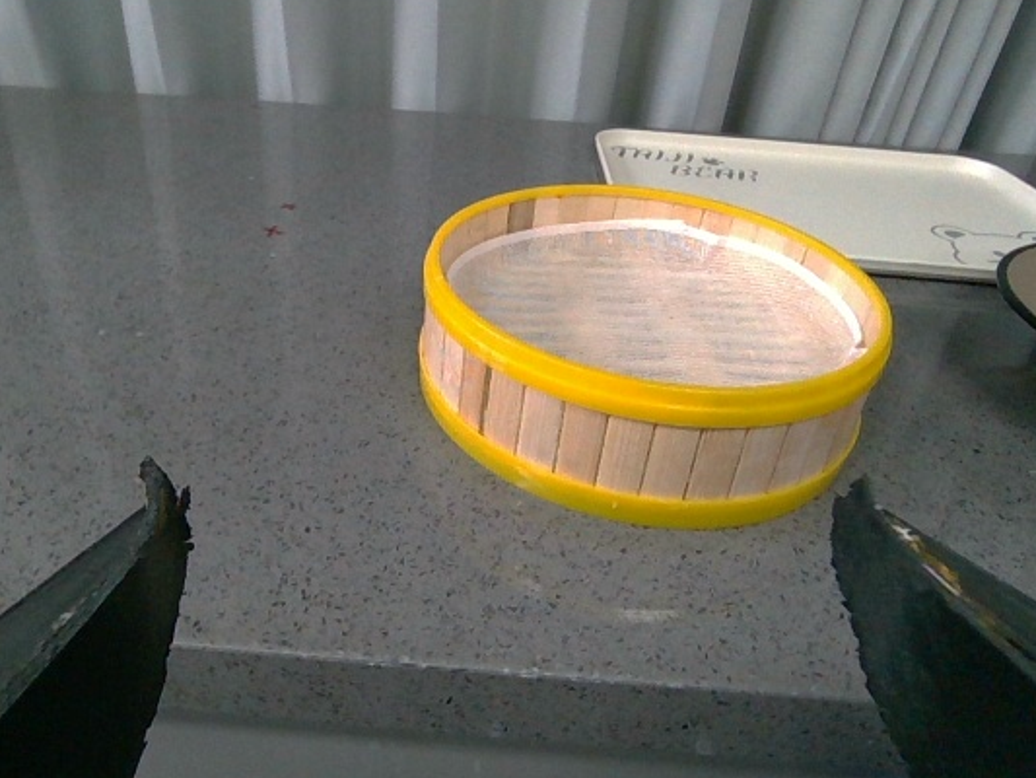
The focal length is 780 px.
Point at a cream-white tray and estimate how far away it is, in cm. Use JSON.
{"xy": [941, 216], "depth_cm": 64.0}
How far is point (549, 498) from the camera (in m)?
0.323
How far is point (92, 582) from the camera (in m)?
0.078
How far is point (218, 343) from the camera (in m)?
0.418
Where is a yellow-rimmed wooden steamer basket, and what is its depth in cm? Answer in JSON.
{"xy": [659, 358], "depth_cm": 37.2}
